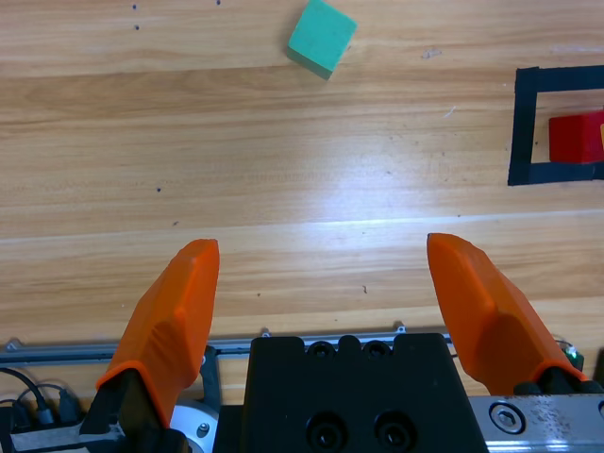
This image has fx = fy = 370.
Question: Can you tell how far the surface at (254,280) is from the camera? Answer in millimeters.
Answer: approx. 363 millimeters

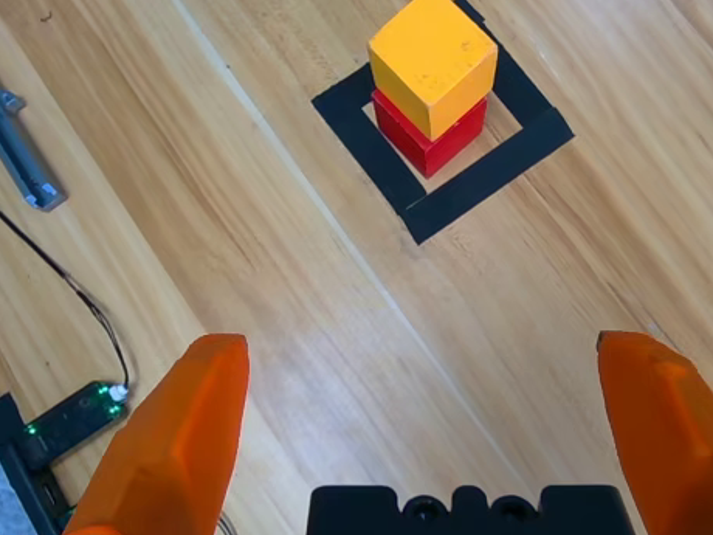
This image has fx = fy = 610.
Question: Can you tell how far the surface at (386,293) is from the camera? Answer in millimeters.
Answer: approx. 321 millimeters

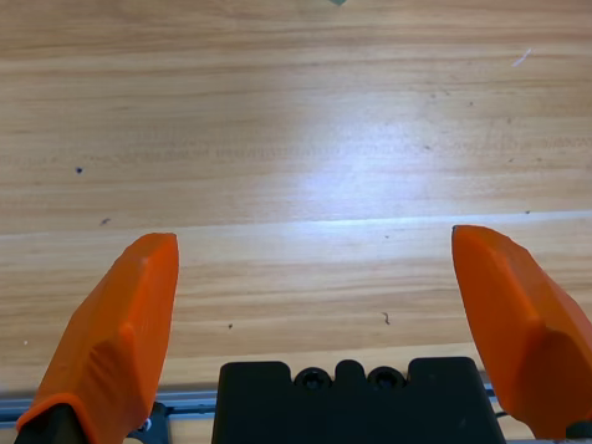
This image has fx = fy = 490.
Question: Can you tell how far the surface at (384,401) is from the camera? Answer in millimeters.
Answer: approx. 73 millimeters

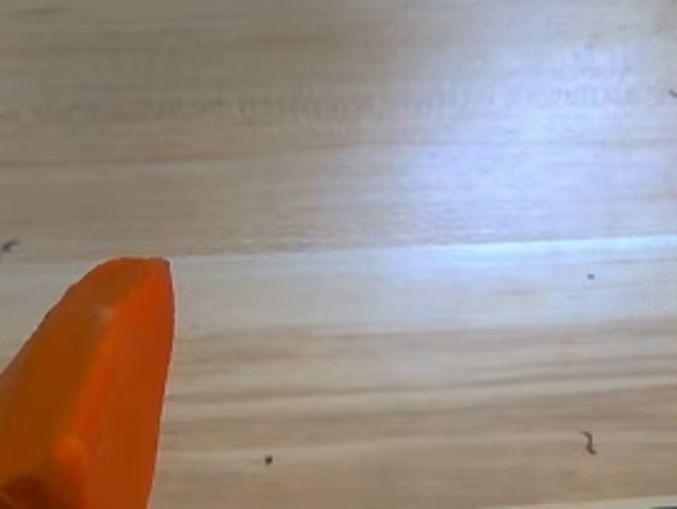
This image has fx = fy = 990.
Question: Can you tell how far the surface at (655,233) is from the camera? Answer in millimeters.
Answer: approx. 300 millimeters

